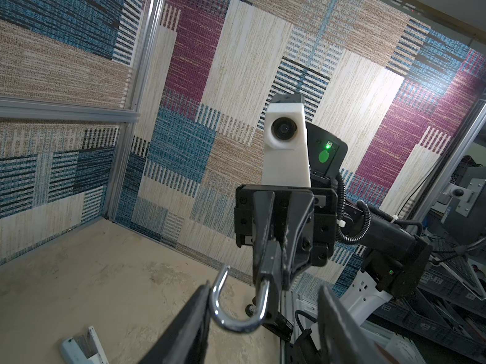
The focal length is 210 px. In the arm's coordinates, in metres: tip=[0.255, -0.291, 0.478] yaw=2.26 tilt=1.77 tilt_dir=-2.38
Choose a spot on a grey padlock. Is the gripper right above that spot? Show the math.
Grey padlock: pixel (271, 255)
Where the gripper would land: (259, 305)
Error right in the image: about 0.004 m
Error up in the image: about 0.027 m
Image right, in the arm's axes = (cos(yaw), sin(yaw)) = (cos(2.26), sin(2.26)) = (-0.636, 0.772)
Image up, in the arm's axes = (-sin(yaw), cos(yaw)) = (-0.772, -0.636)
Move = error right * image right + error up * image up = 0.004 * (-0.636, 0.772) + 0.027 * (-0.772, -0.636) = (-0.023, -0.014) m
New position = tip + move = (0.255, -0.291) + (-0.023, -0.014) = (0.232, -0.305) m
Distance to move = sqrt((-0.023)^2 + (-0.014)^2) = 0.027 m
Lined up (within 0.02 m)? 0.027 >= 0.02, so no
